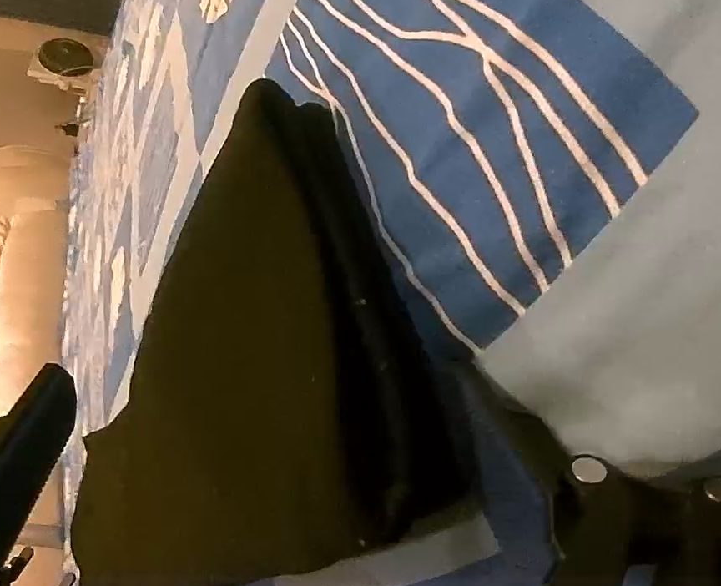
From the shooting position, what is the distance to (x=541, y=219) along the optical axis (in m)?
0.095

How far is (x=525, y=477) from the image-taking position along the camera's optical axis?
8.1 centimetres

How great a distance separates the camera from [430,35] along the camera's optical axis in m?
0.121

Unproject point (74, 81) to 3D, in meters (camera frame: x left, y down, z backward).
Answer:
(1.570, -1.172, -2.368)

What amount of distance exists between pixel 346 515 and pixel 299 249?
0.071 metres

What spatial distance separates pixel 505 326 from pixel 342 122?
9.0 centimetres

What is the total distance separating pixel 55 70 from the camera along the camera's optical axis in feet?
7.495

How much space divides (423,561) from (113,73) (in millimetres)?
1129

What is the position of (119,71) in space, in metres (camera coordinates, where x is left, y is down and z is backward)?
(0.428, -0.400, -0.795)

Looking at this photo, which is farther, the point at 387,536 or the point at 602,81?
the point at 387,536

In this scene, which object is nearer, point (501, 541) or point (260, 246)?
point (501, 541)

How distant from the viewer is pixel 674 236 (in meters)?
0.072

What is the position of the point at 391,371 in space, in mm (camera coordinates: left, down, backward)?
(-7, 18, -117)

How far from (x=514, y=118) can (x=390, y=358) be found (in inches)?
2.35

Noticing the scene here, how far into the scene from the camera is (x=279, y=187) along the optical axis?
0.150m

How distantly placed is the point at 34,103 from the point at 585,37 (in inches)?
118.58

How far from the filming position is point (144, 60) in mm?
506

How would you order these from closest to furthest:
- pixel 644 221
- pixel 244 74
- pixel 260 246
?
1. pixel 644 221
2. pixel 260 246
3. pixel 244 74

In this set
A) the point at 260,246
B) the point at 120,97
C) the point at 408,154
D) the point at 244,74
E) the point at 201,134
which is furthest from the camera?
the point at 120,97

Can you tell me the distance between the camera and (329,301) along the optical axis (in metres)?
0.128

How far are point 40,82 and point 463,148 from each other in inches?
123.56

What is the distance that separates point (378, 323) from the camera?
12.3 centimetres

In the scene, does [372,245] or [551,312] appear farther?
[372,245]
